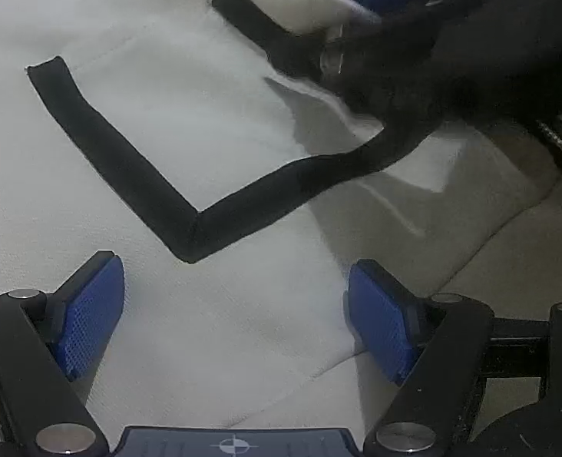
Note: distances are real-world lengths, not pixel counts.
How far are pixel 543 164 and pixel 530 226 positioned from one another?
3.7 cm

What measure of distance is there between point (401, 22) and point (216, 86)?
0.297 ft

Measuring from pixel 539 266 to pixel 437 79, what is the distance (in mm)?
78

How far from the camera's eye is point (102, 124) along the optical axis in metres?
0.19

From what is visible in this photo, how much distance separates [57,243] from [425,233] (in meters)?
0.11

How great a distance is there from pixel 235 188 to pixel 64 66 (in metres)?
0.09

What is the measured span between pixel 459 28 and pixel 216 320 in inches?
3.82

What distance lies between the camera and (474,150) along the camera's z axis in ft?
0.68

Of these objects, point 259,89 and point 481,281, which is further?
point 259,89

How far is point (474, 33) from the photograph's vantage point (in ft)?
0.43

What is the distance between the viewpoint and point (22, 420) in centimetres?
6.6

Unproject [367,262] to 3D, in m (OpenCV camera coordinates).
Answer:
(0.021, 0.009, 0.142)

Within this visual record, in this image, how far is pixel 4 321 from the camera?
88 millimetres

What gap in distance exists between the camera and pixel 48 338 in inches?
3.71

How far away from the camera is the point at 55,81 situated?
20.5 centimetres

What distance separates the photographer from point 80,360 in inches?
4.18

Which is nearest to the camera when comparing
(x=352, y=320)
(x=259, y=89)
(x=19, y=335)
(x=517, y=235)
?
(x=19, y=335)

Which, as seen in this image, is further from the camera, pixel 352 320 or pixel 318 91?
pixel 318 91

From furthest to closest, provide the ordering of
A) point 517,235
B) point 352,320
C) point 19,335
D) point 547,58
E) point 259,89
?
point 259,89 > point 517,235 > point 352,320 > point 547,58 > point 19,335

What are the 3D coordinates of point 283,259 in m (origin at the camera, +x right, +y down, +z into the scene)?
(0.001, 0.009, 0.162)

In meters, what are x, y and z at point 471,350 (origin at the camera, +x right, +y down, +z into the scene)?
(0.030, 0.020, 0.085)

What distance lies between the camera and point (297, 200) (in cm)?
17.9

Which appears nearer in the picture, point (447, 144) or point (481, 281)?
point (481, 281)
